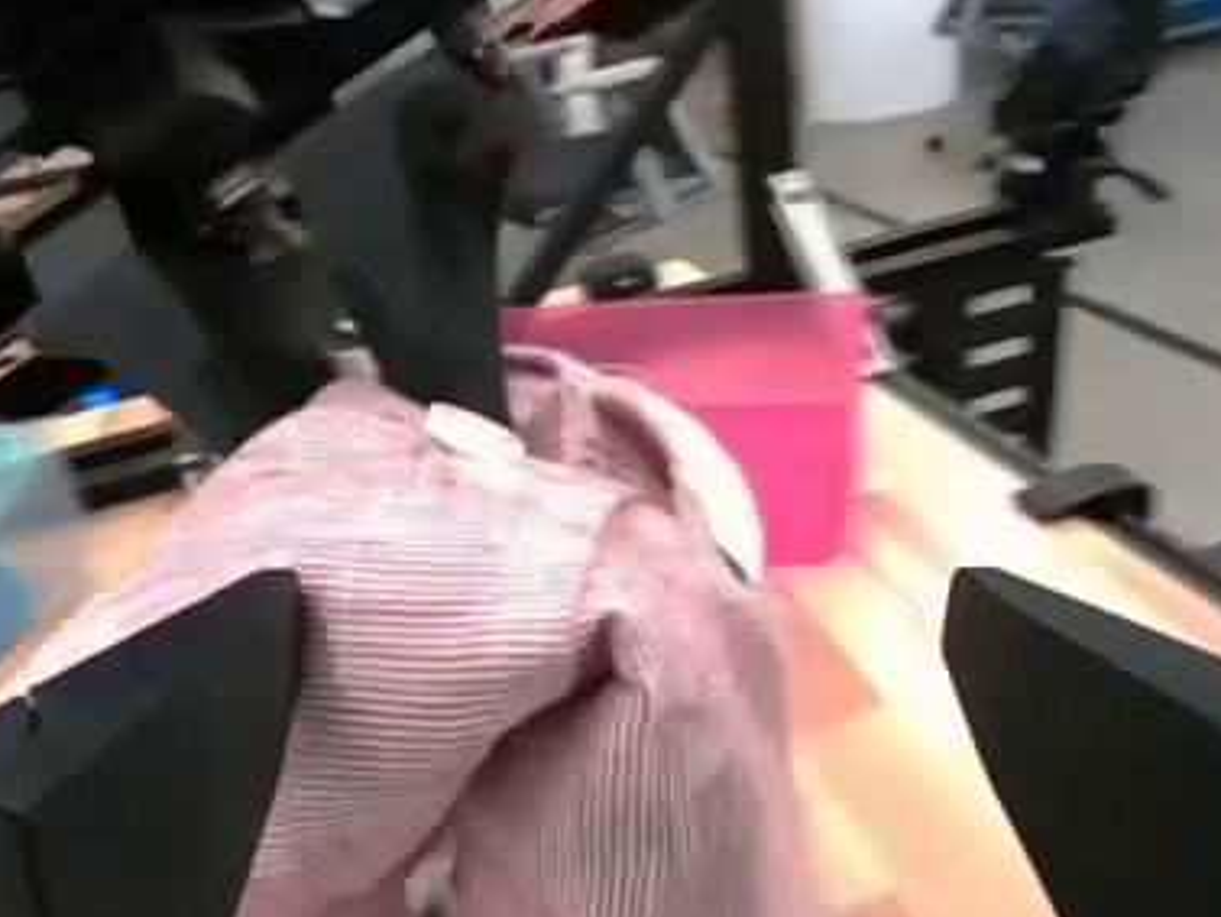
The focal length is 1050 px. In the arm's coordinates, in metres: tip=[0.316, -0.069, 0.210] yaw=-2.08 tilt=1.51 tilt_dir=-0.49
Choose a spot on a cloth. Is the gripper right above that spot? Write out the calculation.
Cloth: at (552, 750)
Going straight down, the gripper lands at: (647, 666)
Gap right in the picture ~ -0.013 m
Gap up in the picture ~ 0.002 m
Picture right, in the arm's axes = (cos(yaw), sin(yaw)) = (cos(-2.08), sin(-2.08)) = (-0.487, -0.873)
Picture up, in the arm's axes = (-sin(yaw), cos(yaw)) = (0.873, -0.487)
Move = gap right * picture right + gap up * picture up = -0.013 * (-0.487, -0.873) + 0.002 * (0.873, -0.487) = (0.008, 0.010) m
New position = tip + move = (0.316, -0.069) + (0.008, 0.010) = (0.324, -0.059) m
Length of the move = sqrt(0.008**2 + 0.010**2) = 0.013 m
Lined up (within 0.02 m)? 0.013 < 0.02, so yes
